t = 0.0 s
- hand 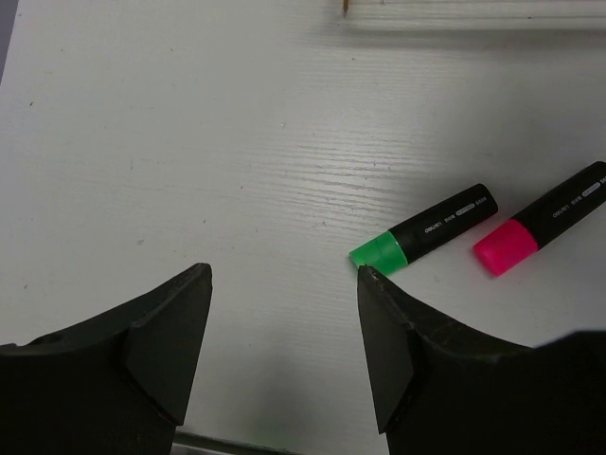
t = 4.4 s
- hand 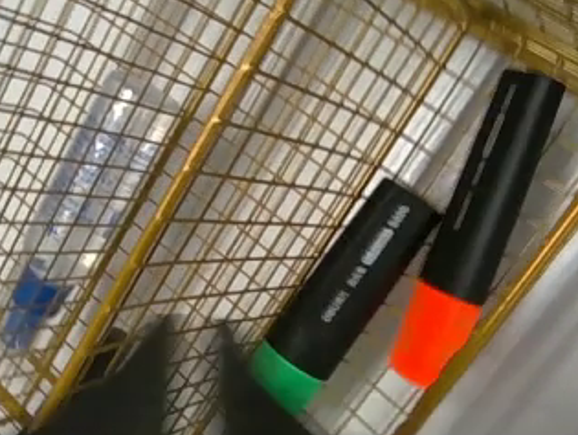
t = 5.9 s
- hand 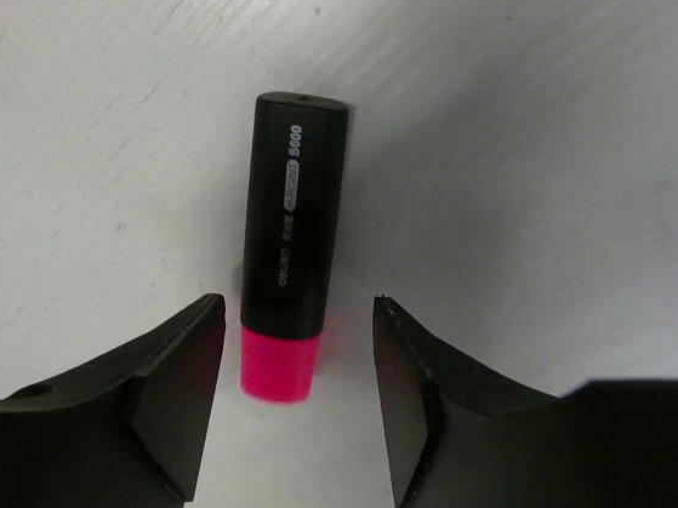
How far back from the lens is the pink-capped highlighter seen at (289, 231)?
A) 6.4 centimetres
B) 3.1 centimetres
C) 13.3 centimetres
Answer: C) 13.3 centimetres
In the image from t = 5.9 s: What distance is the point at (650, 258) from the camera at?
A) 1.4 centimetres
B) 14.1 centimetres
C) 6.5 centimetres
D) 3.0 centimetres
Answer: B) 14.1 centimetres
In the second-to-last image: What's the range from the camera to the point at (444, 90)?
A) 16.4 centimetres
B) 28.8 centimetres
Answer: B) 28.8 centimetres
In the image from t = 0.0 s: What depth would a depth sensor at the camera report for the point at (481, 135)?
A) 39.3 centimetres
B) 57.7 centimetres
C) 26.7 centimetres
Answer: C) 26.7 centimetres
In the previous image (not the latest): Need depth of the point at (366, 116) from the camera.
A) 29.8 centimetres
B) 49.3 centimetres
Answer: A) 29.8 centimetres
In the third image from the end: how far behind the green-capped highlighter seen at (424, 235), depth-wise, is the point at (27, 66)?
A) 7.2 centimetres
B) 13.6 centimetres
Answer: A) 7.2 centimetres
